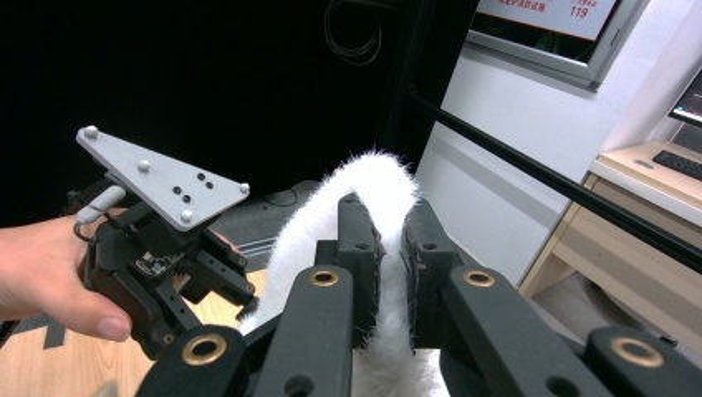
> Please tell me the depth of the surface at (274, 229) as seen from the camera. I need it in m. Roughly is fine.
roughly 1.71 m
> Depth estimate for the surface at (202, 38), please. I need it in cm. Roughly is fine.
roughly 117 cm
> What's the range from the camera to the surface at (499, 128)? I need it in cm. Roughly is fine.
roughly 143 cm
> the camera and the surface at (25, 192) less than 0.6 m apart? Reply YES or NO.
NO
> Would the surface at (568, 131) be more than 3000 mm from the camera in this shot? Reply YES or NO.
NO
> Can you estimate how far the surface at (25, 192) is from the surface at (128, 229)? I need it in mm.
roughly 1300 mm
